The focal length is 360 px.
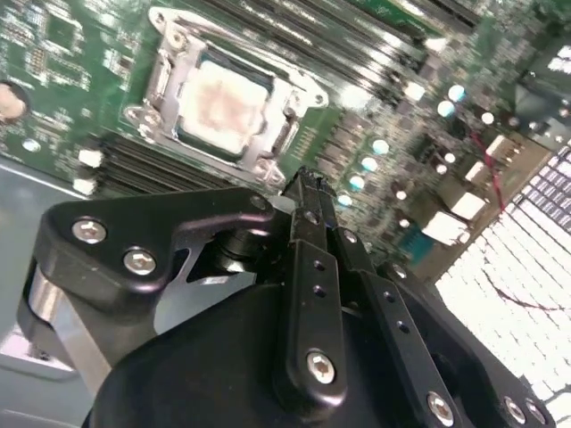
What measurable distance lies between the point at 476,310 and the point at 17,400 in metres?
0.332

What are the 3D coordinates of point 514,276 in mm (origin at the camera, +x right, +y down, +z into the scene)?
(116, 33, 177)

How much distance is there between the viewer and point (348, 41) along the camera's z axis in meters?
0.185

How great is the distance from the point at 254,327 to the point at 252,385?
13 mm

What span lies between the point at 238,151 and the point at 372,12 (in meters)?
0.102

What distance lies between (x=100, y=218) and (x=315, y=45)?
0.154m

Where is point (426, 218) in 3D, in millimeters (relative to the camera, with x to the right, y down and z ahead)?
(88, 4, 217)

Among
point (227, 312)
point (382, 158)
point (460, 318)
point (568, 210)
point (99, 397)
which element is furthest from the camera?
point (382, 158)

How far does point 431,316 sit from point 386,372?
1.37 inches

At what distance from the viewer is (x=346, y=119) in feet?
0.670

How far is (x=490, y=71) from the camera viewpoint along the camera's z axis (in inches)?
7.65

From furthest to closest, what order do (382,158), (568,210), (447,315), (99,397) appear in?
(382,158)
(568,210)
(447,315)
(99,397)

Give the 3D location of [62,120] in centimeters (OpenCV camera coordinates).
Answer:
(-13.2, -5.5, 20.9)

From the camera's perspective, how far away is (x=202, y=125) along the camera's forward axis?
0.202 meters

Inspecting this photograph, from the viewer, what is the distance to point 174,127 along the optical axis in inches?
8.09

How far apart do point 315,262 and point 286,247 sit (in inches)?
0.72

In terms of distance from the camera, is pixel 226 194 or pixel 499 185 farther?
pixel 499 185

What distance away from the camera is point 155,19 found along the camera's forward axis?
182mm

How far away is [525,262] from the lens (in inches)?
6.83

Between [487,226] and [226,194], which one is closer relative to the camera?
[226,194]

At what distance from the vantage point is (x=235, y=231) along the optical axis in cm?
10.4

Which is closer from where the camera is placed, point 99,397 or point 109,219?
point 99,397

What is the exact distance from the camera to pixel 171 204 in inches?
3.52
